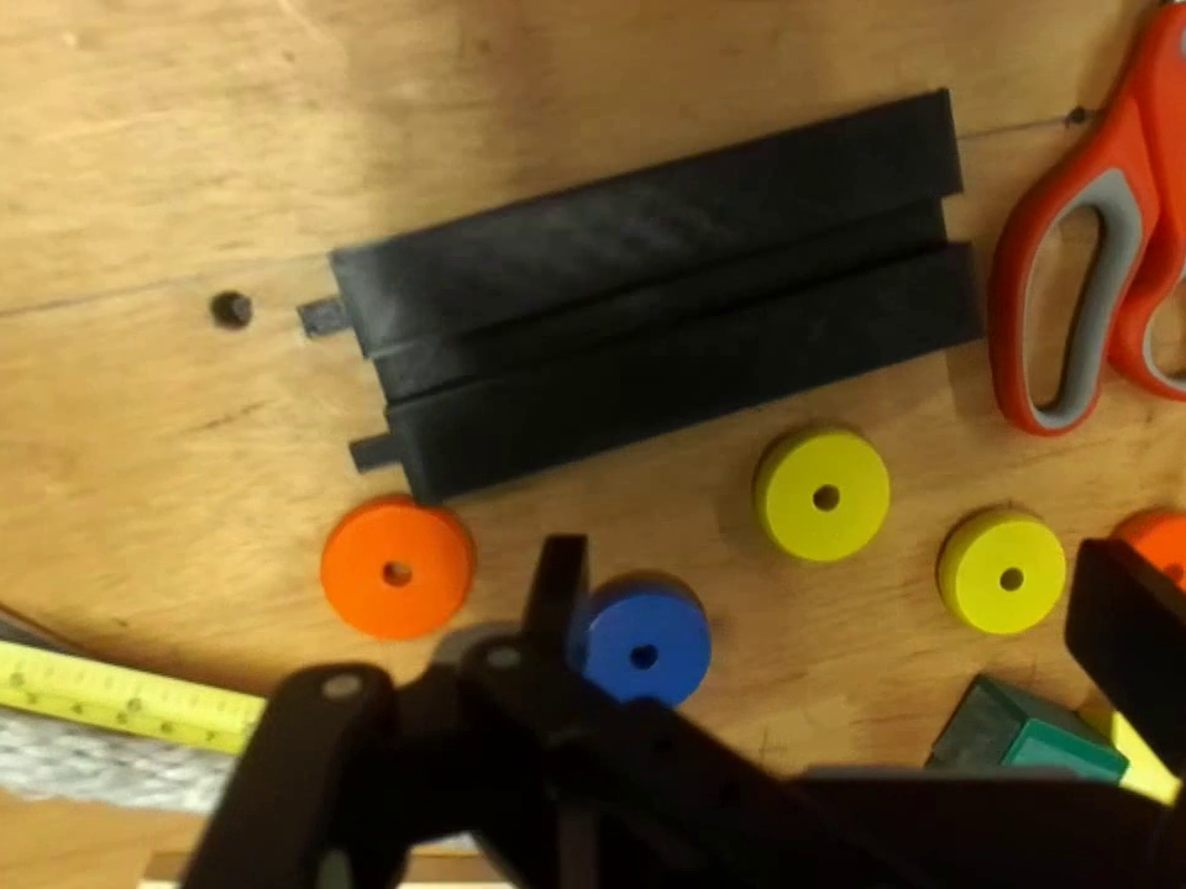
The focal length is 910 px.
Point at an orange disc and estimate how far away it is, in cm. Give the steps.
Pixel: (398, 547)
Edge pixels: (326, 543), (465, 594)
Size in the image = √((465 − 326)² + (594 − 543)²) = 148 px
Real size ≈ 3.6 cm
Depth = focal length × real size / size in the image = 910 × 3.6 / 148 = 22.1 cm
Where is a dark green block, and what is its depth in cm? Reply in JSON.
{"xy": [1013, 730], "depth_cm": 25.3}
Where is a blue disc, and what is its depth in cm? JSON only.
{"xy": [640, 634], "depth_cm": 24.3}
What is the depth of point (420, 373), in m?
0.221
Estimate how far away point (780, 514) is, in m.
0.242
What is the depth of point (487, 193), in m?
0.221
